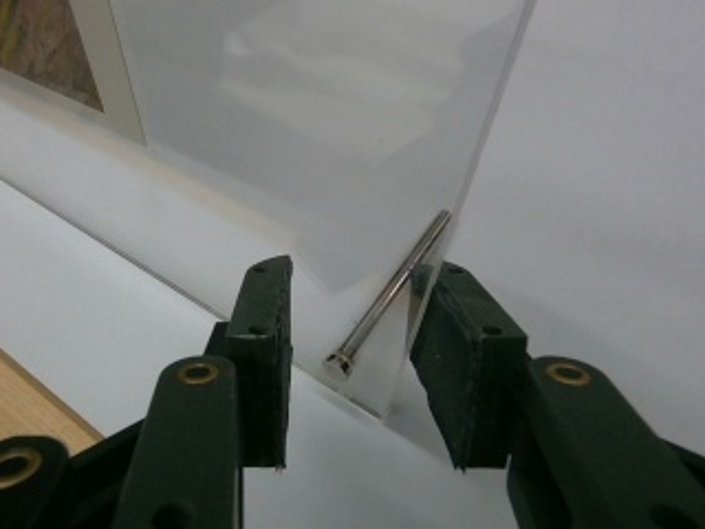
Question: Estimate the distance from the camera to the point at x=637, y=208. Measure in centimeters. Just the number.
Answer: 16.5

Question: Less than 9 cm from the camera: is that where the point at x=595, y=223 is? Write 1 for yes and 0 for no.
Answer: 0

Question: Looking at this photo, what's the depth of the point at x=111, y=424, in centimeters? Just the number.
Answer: 13.9

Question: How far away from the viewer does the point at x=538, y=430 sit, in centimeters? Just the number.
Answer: 6.7

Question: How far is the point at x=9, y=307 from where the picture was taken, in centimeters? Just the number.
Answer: 15.6

